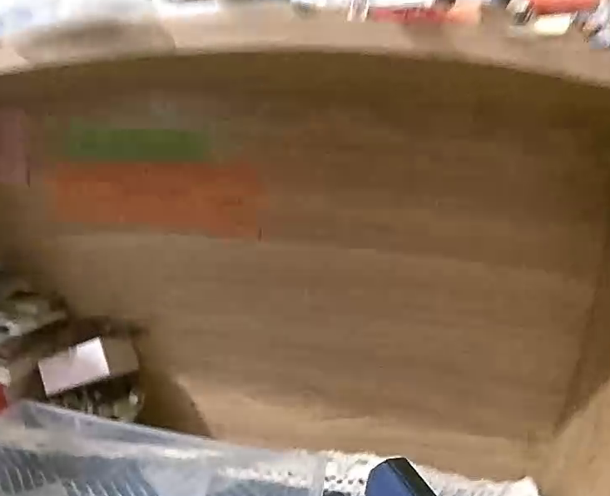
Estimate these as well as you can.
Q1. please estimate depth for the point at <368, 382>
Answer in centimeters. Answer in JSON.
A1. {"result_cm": 46.9}

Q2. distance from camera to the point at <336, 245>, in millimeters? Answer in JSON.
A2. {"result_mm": 448}

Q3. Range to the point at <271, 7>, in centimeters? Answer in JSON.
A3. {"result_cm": 20.9}

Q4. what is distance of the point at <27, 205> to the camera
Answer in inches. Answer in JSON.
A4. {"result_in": 18.4}

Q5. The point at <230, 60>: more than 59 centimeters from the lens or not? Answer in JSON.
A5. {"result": false}

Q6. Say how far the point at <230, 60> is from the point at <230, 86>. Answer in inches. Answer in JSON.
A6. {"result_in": 6.2}

